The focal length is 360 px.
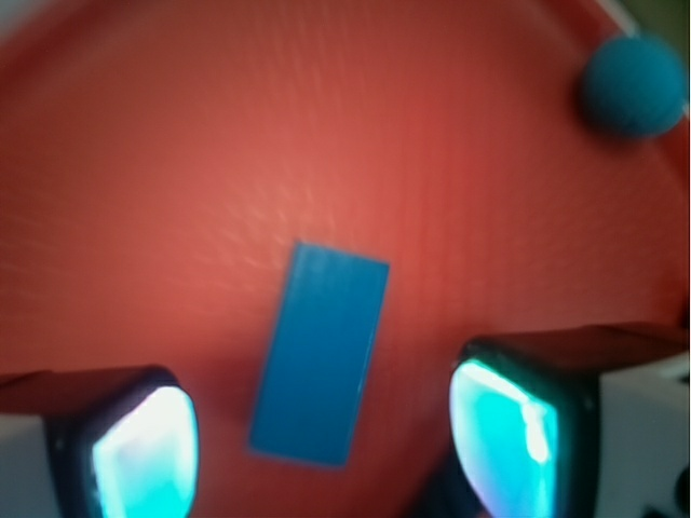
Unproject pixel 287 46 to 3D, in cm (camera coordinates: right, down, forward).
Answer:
(-1.4, -7.6, 12.1)

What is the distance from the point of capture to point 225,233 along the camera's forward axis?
11.3 centimetres

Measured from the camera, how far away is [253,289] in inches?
4.44

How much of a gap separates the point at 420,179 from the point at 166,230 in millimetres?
86

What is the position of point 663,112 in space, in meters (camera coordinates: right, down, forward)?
(0.123, -0.056, 0.116)

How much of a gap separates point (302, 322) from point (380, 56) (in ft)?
0.321

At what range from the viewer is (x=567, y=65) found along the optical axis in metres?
0.134

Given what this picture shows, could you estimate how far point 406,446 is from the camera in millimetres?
114

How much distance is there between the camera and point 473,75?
129mm

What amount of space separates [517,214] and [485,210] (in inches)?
0.50

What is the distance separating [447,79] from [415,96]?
0.050 feet

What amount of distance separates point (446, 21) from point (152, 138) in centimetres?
11.5

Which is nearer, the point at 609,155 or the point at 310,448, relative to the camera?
the point at 310,448

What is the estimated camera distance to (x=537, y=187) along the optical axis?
0.420ft

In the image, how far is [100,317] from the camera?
10.6 centimetres

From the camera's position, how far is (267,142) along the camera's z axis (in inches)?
4.62

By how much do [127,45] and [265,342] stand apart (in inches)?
4.34

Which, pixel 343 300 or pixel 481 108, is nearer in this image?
pixel 343 300

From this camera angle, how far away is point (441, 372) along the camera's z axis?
0.386 ft

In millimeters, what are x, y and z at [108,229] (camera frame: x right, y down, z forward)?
(-69, -11, 109)
